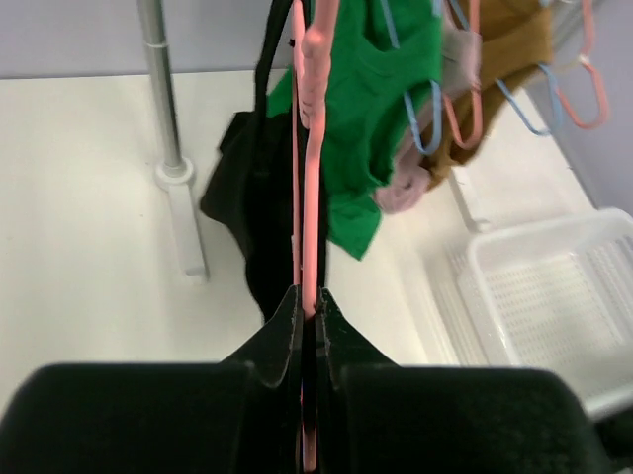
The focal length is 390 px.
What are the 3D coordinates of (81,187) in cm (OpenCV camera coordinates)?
(-35.2, -8.0, 56.8)

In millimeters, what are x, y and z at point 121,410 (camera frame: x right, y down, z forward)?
(-16, 14, 31)

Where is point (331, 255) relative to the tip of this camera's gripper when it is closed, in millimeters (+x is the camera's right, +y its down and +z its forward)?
(24, 4, 467)

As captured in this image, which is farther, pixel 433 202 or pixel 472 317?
pixel 433 202

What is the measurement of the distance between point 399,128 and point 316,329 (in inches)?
14.90

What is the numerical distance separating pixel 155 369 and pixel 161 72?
45.1 centimetres

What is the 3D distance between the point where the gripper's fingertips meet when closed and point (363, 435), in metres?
0.118

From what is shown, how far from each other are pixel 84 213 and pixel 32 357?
0.203m

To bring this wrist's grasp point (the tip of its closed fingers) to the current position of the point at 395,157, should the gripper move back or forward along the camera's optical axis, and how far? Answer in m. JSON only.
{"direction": "forward", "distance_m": 0.362}

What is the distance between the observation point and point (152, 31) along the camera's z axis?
0.365 m

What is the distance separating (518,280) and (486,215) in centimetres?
12.9

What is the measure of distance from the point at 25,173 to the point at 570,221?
0.848m

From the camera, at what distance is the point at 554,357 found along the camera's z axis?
62.9 cm

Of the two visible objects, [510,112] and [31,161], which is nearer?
[31,161]

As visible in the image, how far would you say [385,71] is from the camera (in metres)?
0.402

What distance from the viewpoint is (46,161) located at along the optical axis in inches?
22.47

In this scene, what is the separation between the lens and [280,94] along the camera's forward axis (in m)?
0.658

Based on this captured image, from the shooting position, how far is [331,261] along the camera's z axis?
24.09 inches

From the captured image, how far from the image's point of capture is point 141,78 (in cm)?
66.3

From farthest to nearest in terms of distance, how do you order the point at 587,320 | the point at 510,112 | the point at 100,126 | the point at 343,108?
the point at 510,112 → the point at 587,320 → the point at 100,126 → the point at 343,108

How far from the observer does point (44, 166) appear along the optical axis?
0.567m

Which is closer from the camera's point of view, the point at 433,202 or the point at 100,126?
the point at 100,126

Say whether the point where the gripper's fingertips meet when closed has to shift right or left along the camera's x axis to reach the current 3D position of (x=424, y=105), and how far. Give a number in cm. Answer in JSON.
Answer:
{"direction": "right", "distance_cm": 10.9}

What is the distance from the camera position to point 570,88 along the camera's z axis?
0.873 meters

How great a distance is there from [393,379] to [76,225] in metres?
0.622

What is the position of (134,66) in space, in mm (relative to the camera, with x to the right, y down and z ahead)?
(-319, -302, 662)

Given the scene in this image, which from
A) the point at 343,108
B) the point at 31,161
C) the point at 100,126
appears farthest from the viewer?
the point at 100,126
